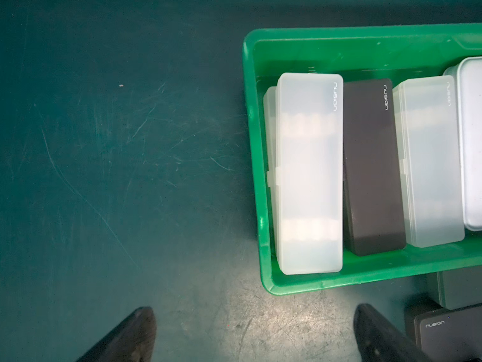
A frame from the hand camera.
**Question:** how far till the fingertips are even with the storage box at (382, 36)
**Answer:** 19.4 cm.

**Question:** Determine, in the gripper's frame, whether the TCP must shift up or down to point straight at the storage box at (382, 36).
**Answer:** Up.

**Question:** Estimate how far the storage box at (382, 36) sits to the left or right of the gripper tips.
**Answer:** 13.0 cm to the right.

